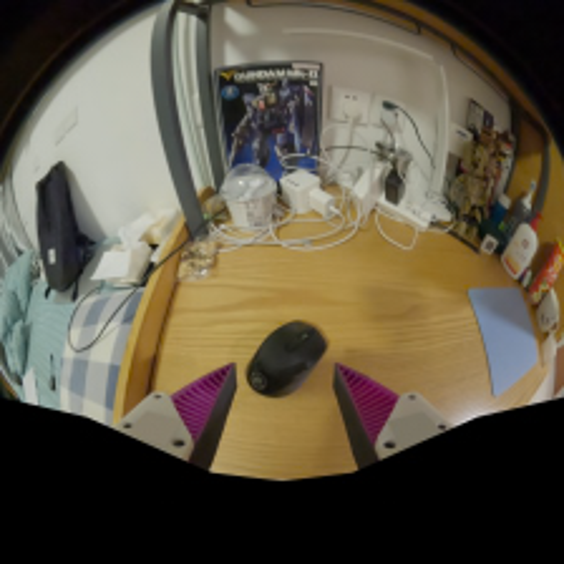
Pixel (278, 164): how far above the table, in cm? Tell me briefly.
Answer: It's 8.1 cm up.
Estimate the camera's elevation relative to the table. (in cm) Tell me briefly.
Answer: It's 25.9 cm up.
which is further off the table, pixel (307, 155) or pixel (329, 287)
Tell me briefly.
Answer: It's pixel (307, 155).
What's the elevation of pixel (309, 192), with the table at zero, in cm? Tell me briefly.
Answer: It's 4.6 cm up.
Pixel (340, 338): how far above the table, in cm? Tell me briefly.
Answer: It's 0.0 cm up.
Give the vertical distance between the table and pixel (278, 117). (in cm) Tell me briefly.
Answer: It's 18.2 cm up.
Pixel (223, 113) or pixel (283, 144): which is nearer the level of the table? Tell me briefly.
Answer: Pixel (283, 144) is lower.
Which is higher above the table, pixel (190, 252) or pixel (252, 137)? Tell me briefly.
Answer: Pixel (252, 137) is higher.
